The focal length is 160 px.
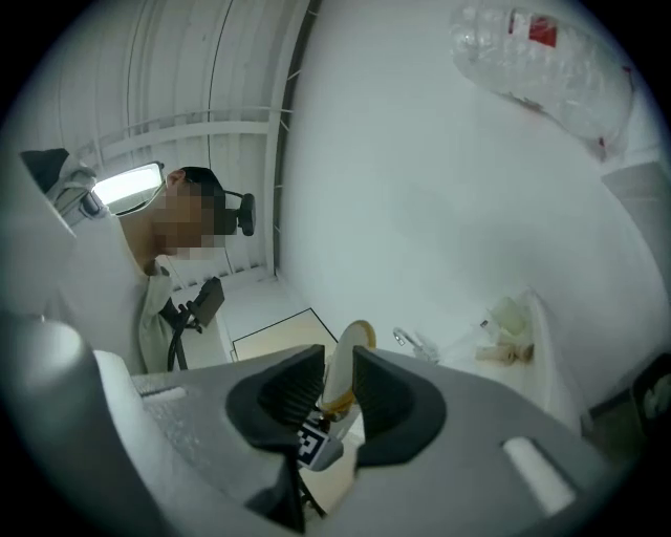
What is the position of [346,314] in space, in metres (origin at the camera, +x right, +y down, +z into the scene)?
(0.066, 0.363, 1.173)

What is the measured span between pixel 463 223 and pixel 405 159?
33.2cm

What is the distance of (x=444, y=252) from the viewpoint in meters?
0.530

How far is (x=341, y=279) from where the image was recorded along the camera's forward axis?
1.104 metres

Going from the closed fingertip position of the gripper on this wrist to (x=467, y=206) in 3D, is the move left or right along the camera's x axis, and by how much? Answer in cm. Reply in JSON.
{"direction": "right", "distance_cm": 43.3}

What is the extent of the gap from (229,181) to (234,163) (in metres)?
0.191

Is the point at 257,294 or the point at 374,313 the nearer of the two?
the point at 374,313

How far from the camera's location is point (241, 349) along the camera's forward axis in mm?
1238

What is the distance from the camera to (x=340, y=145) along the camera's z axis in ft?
2.479

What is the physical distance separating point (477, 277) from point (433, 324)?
0.294 metres

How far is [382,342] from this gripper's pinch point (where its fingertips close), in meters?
0.982

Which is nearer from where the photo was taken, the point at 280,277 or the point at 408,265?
the point at 408,265

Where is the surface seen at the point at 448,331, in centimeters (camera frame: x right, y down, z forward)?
(47.6, 28.3, 57.5)

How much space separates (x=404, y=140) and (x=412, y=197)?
239 millimetres

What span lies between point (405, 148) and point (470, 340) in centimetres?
79.7

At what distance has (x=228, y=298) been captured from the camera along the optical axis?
1.922 meters

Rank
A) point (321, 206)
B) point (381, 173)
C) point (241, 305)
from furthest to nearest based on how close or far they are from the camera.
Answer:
1. point (241, 305)
2. point (321, 206)
3. point (381, 173)

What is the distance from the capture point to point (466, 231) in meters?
0.446

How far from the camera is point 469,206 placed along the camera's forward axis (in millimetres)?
414

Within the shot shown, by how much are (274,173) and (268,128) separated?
41.7 centimetres

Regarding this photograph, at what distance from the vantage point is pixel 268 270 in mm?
2265

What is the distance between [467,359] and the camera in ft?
1.476

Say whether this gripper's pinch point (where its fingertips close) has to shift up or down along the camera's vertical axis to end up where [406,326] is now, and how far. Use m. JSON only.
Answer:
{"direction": "down", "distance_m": 0.260}

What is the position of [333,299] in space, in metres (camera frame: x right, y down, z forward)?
(-0.032, 0.267, 1.261)

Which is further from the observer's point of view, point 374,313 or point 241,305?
point 241,305

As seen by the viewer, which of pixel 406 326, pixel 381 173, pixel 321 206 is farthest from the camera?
pixel 321 206

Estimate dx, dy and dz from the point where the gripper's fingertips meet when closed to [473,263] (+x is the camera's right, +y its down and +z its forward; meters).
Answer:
(0.476, -0.062, 0.344)
